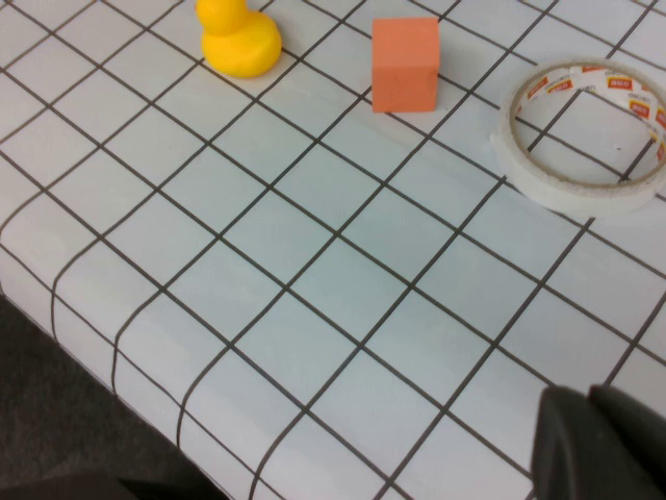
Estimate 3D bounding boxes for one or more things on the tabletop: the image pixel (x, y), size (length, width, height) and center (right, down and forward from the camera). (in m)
- orange cube: [406, 54]; [0.036, 0.035, 0.037]; [0.040, -0.101, 0.354] m

